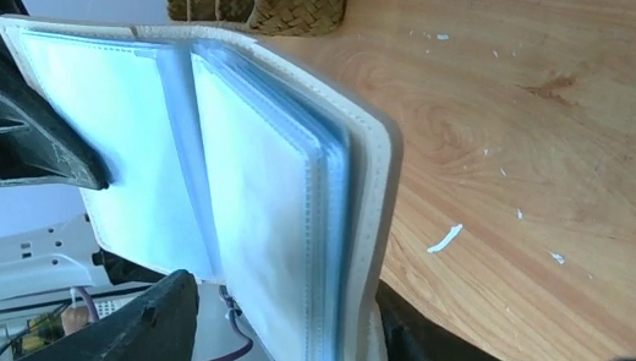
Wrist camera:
[request] What's the range from the camera to the surface at (580, 4)? Report lengths in centimetres. Round it.
[reply] 21 centimetres
[request] Can you measure the surface at (489, 284) to the surface at (580, 4)? Report lengths in centimetres. Round it.
[reply] 13 centimetres
[request] Estimate the real-world distance between the surface at (624, 164) and the surface at (598, 204). Report lengths in centimetres. Round it.
[reply] 2 centimetres
[request] Where along the depth axis is the surface at (624, 164), counting from the camera? Report lengths in centimetres. Round it.
[reply] 20 centimetres
